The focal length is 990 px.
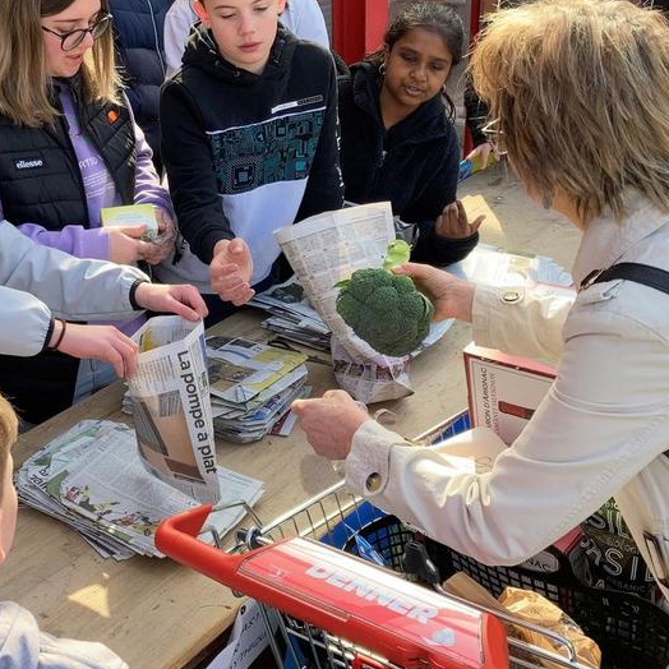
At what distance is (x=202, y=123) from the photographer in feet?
7.90

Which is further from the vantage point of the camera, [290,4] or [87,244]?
[290,4]

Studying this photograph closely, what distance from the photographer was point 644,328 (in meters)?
1.21

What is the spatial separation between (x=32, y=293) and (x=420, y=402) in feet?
2.93

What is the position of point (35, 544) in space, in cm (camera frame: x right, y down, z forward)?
(-54, 38, 178)

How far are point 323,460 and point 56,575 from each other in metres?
0.57

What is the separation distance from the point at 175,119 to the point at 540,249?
1.15 m

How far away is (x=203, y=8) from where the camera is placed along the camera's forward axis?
2465 millimetres

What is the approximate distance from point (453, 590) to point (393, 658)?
357 mm

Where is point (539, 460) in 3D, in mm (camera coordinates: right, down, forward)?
(269, 165, 1302)

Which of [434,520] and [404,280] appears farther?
[404,280]

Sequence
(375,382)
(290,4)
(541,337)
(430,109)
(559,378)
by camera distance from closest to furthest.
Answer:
1. (559,378)
2. (541,337)
3. (375,382)
4. (430,109)
5. (290,4)

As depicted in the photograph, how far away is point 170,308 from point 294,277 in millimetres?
687

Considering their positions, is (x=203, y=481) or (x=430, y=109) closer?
(x=203, y=481)

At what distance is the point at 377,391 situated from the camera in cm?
218

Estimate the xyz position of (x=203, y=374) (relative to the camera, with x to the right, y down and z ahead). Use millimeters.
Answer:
(-231, 71, 1739)

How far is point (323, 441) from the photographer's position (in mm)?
1561

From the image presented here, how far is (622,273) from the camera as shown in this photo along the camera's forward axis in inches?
49.7

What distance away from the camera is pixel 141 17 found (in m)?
4.39

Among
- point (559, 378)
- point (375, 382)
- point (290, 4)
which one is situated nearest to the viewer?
point (559, 378)

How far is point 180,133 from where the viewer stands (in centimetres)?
240

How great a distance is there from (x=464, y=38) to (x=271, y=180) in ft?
2.91

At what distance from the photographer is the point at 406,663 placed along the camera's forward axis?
3.84ft
